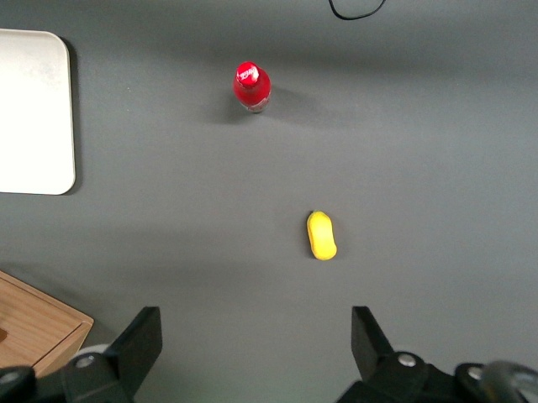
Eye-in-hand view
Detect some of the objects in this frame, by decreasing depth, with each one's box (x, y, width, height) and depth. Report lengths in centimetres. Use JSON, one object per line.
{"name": "white tray", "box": [0, 29, 75, 166], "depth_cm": 55.7}
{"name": "wooden box", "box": [0, 271, 93, 105], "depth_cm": 52.2}
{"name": "red bottle", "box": [233, 61, 38, 52], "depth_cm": 37.3}

